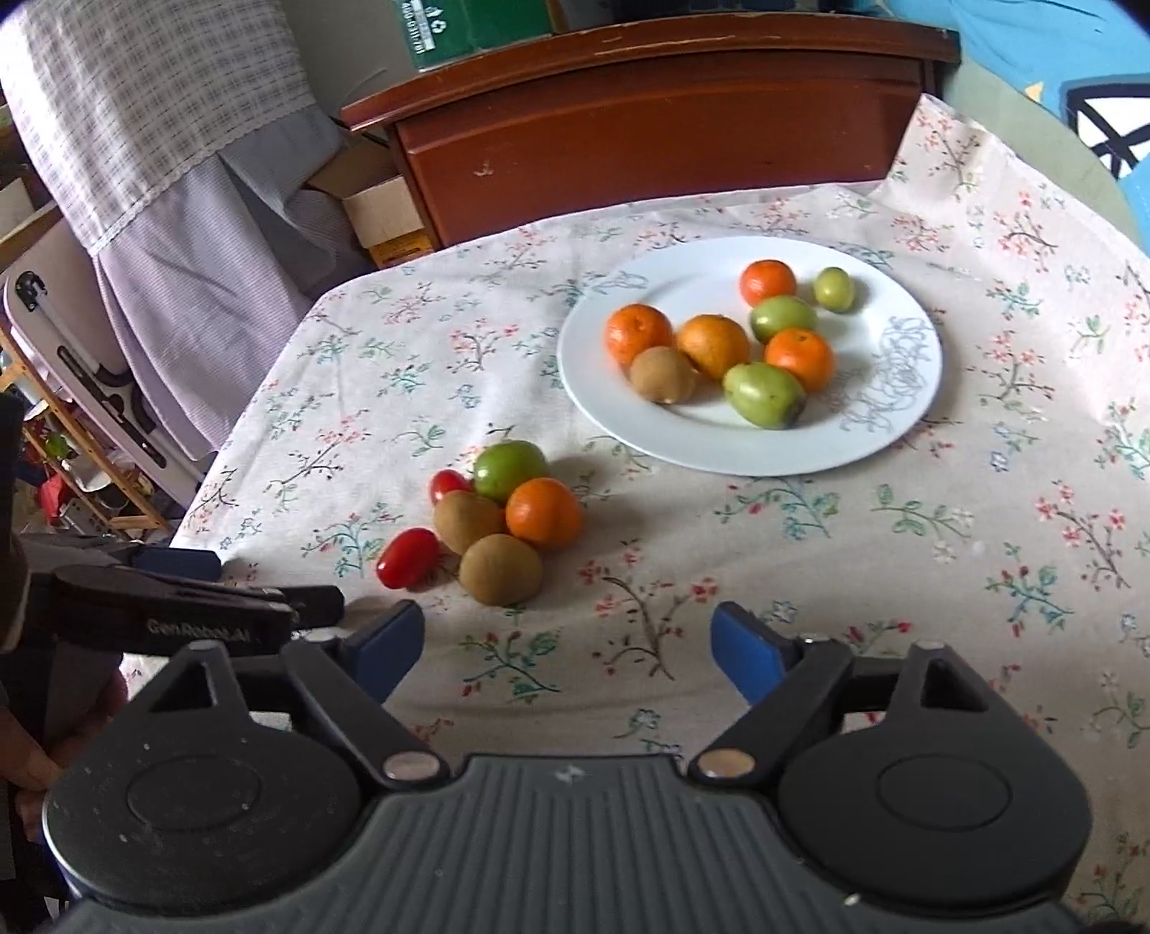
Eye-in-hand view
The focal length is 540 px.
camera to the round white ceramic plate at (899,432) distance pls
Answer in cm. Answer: 19.5 cm
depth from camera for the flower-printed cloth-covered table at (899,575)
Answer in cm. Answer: 17.0 cm
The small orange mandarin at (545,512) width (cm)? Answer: 3.1 cm
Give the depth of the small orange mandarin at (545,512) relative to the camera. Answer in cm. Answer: 20.4 cm
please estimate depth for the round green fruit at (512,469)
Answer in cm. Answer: 22.4 cm
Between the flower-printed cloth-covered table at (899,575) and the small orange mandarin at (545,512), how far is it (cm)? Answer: 13.8 cm
